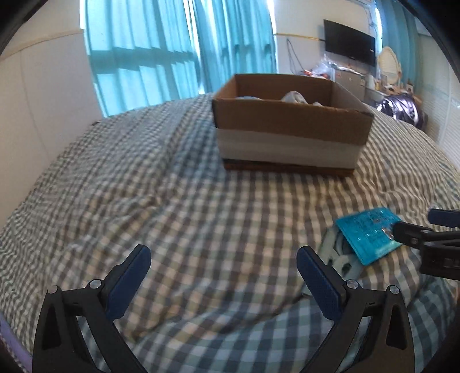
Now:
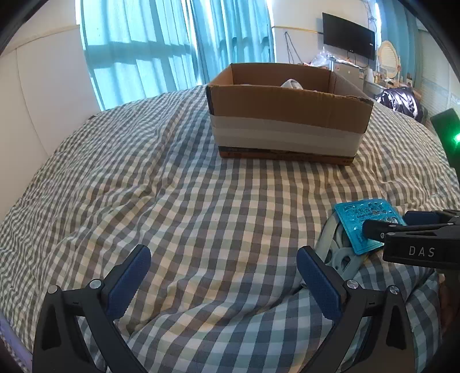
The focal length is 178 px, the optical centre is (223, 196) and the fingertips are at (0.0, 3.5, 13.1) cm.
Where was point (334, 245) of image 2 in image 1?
[334, 253]
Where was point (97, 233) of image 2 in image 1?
[102, 242]
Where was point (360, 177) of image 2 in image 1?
[361, 188]
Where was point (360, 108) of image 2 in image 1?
[362, 120]
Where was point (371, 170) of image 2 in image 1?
[371, 180]
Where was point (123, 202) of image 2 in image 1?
[128, 212]
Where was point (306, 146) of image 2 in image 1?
[307, 159]
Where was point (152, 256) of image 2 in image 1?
[157, 266]
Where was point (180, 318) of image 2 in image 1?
[185, 327]
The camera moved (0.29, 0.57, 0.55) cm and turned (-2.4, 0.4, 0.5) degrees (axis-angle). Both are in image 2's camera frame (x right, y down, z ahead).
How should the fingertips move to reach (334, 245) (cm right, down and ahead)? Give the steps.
Match in image 1: (334, 253)
Lens distortion: too large to triangulate
Estimated depth ≈ 14.2 cm
Right of the camera ≈ 10.7 cm
Down from the camera ≈ 4.7 cm
Offset = (right, down, depth) - fingertips = (10.7, 4.7, 14.2) - (0.0, 3.5, 13.1) = (10.7, 1.2, 1.1) cm
Is that point where the fingertips would close? no
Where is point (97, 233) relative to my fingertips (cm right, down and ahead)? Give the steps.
Match in image 1: (102, 242)
Lens distortion: too large to triangulate
Estimated depth ≈ 15.9 cm
Right of the camera ≈ -14.1 cm
Down from the camera ≈ 4.1 cm
Offset = (right, down, depth) - fingertips = (-14.1, 4.1, 15.9) - (0.0, 3.5, 13.1) = (-14.1, 0.6, 2.8) cm
Is that point where the fingertips would close? no
